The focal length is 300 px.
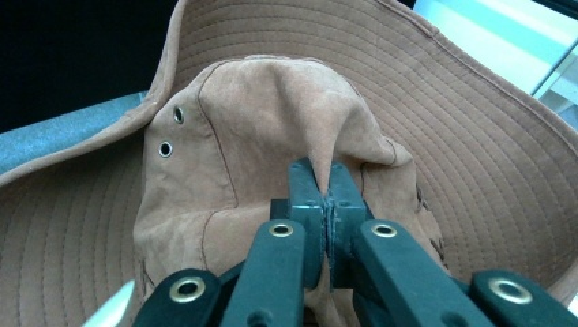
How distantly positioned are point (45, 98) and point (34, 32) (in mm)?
298

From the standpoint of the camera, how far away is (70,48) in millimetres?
1035

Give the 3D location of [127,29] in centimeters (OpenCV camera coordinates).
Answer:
(-58.9, -49.6, 107.8)

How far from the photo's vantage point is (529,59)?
122.4 cm

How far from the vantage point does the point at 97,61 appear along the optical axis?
1.123 metres

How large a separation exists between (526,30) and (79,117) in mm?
1988

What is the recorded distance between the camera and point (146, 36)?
1.130 metres

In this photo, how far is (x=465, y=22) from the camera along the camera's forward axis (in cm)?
131.0

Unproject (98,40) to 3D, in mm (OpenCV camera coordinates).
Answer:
(-682, -449, 1059)

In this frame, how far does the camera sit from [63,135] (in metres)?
1.342

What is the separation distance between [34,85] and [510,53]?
6.261 ft

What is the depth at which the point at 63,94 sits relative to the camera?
116.9cm

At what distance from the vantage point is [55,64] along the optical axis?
1.058 m

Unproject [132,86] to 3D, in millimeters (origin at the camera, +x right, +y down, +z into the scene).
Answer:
(-676, -340, 1284)

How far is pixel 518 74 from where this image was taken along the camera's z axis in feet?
4.210

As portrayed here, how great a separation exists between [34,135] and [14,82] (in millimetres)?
374
